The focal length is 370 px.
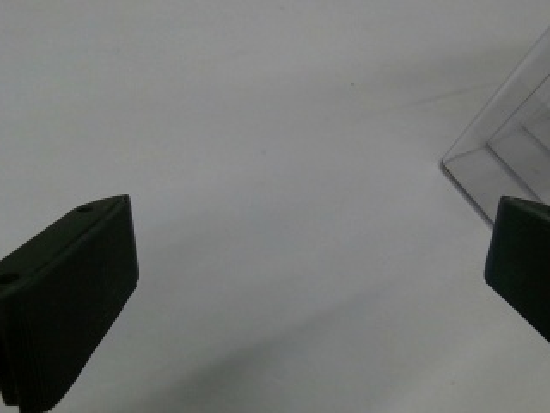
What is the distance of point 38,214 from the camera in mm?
155

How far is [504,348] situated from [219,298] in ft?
0.413

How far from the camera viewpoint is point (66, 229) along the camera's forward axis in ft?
0.240

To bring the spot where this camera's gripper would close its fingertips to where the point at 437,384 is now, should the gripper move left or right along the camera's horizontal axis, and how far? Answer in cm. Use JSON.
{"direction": "right", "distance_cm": 5.1}

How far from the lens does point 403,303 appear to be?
6.40 inches

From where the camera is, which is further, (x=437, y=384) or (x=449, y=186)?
(x=449, y=186)

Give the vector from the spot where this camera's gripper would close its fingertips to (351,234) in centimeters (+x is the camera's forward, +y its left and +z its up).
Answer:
(6.6, -2.3, -1.1)

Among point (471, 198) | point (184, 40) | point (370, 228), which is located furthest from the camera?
point (184, 40)

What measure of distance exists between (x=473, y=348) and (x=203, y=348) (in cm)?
11.4

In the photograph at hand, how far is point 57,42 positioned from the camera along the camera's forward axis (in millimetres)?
210

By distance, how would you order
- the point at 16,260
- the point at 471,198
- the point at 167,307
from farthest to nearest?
the point at 471,198
the point at 167,307
the point at 16,260

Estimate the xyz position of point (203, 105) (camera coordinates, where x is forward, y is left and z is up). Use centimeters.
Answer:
(20.4, 3.9, 5.5)

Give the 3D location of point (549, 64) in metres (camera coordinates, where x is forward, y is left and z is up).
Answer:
(0.161, -0.122, 0.063)

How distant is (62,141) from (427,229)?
18.1 cm

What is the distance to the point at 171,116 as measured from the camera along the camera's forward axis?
0.196 metres

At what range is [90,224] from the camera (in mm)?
75

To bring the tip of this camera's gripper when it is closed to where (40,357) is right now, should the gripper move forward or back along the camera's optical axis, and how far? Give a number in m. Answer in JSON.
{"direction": "back", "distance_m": 0.050}

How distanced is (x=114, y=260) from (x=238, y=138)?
126mm

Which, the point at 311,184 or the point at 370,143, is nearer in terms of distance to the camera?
the point at 311,184

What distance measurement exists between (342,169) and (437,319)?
0.086 m

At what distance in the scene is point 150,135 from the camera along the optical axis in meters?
0.187

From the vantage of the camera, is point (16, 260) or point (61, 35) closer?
point (16, 260)

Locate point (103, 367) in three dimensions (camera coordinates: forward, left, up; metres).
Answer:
(0.130, 0.059, -0.056)

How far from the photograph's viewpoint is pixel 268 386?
0.136m

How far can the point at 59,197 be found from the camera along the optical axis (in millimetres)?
161

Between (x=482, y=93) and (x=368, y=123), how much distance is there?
0.104 m

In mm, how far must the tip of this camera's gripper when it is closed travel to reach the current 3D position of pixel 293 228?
63
